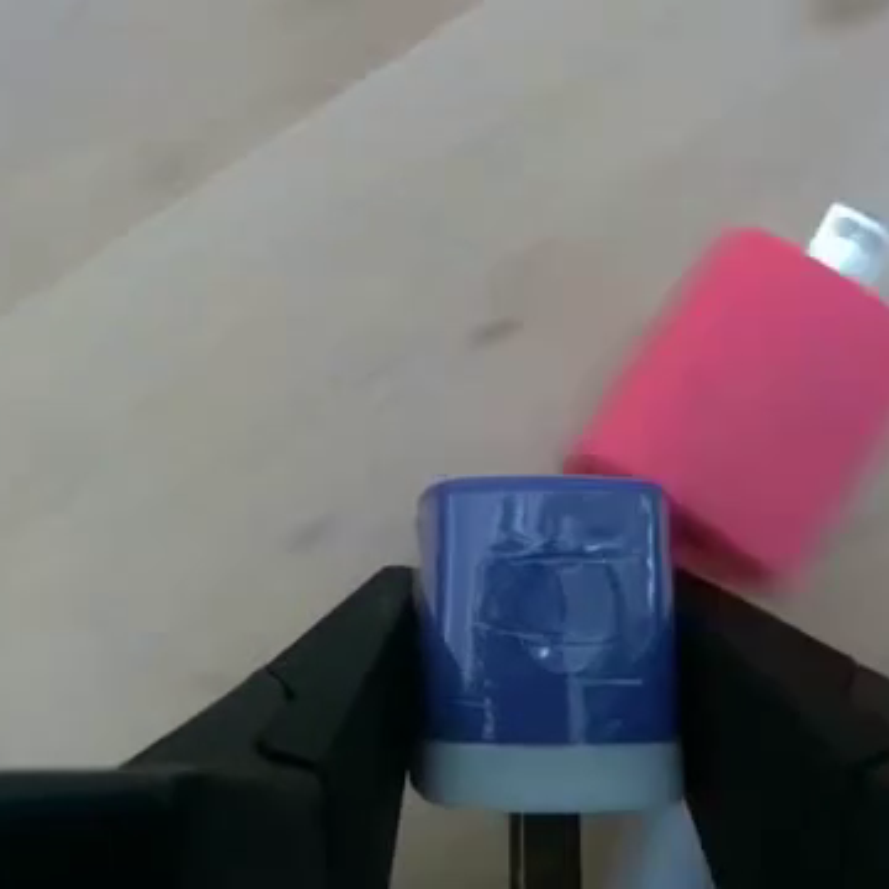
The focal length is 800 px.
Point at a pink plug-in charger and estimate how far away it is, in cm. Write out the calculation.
Pixel: (754, 403)
Endpoints: (663, 318), (874, 456)
Size in pixels = sqrt((874 - 663)^2 + (456 - 318)^2) = 252 px
Actual size: about 3.3 cm
Depth = focal length * actual size / size in pixels = 800 * 3.3 / 252 = 10.5 cm
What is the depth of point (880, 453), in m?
0.137
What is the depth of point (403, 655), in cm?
8.8
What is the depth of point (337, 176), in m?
0.150
